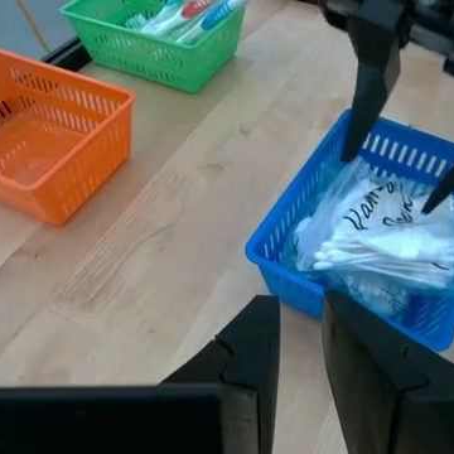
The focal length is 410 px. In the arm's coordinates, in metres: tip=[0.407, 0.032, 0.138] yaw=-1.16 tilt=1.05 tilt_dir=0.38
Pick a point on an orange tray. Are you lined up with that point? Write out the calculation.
Orange tray: pixel (14, 125)
Where the gripper would land if it went straight down: (266, 435)
Error right in the picture ≈ -0.223 m
Error up in the picture ≈ 0.249 m
Picture right, in the arm's axes = (cos(yaw), sin(yaw)) = (cos(-1.16), sin(-1.16)) = (0.399, -0.917)
Picture up, in the arm's axes = (-sin(yaw), cos(yaw)) = (0.917, 0.399)
Move = error right × picture right + error up × picture up = -0.223 × (0.399, -0.917) + 0.249 × (0.917, 0.399) = (0.139, 0.304) m
New position = tip + move = (0.407, 0.032) + (0.139, 0.304) = (0.546, 0.336) m
Distance to move = √(0.139² + 0.304²) = 0.334 m
Lined up (within 0.02 m)? 0.334 ≥ 0.02, so no
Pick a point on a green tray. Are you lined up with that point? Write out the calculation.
Green tray: pixel (177, 64)
Where the gripper would land if it went straight down: (266, 435)
Error right in the picture ≈ -0.081 m
Error up in the picture ≈ 0.299 m
Picture right, in the arm's axes = (cos(yaw), sin(yaw)) = (cos(-1.16), sin(-1.16)) = (0.399, -0.917)
Picture up, in the arm's axes = (-sin(yaw), cos(yaw)) = (0.917, 0.399)
Move = error right × picture right + error up × picture up = -0.081 × (0.399, -0.917) + 0.299 × (0.917, 0.399) = (0.242, 0.194) m
New position = tip + move = (0.407, 0.032) + (0.242, 0.194) = (0.649, 0.226) m
Distance to move = √(0.242² + 0.194²) = 0.310 m
Lined up (within 0.02 m)? 0.310 ≥ 0.02, so no
